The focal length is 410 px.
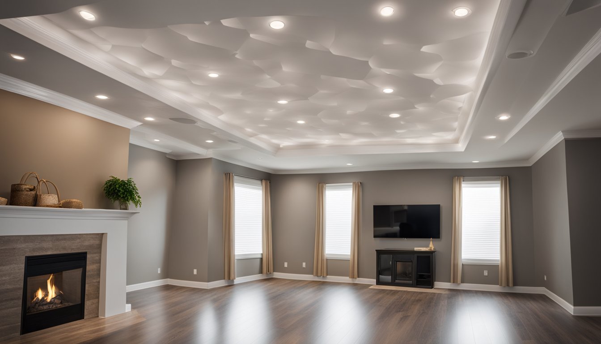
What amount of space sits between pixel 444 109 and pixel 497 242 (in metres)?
4.14

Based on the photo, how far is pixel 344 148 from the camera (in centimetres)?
805

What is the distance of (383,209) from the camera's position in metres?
9.30

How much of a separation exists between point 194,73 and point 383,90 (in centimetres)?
219

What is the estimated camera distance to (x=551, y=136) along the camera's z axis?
244 inches

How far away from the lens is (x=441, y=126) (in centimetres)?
665

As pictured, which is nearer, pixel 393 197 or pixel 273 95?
pixel 273 95

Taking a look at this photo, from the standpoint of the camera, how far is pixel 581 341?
464cm

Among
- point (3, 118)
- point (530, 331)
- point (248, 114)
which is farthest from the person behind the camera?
point (248, 114)

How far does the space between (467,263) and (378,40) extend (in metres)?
6.49

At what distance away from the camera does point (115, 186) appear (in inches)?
212

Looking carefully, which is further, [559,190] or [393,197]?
[393,197]

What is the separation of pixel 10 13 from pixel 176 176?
5.91m

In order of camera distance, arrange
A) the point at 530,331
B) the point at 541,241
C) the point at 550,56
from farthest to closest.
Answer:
the point at 541,241
the point at 530,331
the point at 550,56

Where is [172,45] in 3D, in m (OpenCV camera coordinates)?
(-1.17, -1.16, 3.77)

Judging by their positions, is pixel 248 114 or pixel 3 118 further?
pixel 248 114

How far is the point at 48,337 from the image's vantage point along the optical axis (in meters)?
4.39

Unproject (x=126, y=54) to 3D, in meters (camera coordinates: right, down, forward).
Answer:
(-1.69, -1.14, 3.99)

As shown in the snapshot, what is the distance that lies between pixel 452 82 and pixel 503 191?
473 cm

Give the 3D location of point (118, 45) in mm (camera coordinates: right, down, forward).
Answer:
(-1681, -1164, 3803)

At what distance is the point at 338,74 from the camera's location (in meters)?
4.38

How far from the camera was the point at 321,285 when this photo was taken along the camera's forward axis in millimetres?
8797

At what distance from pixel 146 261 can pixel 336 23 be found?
6127 mm
